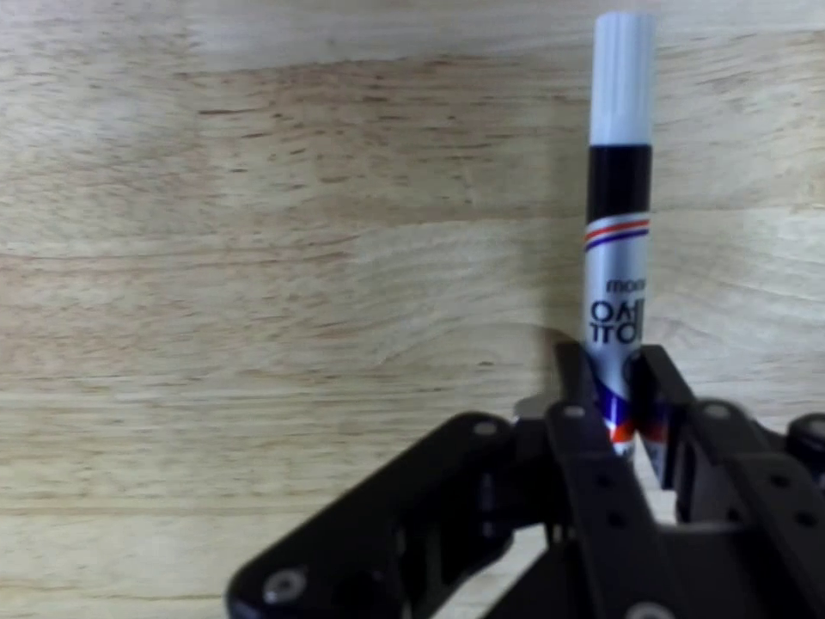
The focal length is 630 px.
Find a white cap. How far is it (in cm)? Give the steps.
Pixel: (623, 67)
Endpoints: (592, 77), (654, 80)
Size in the image = √((654 − 592)² + (80 − 77)²) = 62 px
Real size ≈ 1.5 cm
Distance from the camera = focal length × real size ÷ size in the image = 630 × 1.5 ÷ 62 = 15.2 cm
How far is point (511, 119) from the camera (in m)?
0.201
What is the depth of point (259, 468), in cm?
24.3
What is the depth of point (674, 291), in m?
0.213
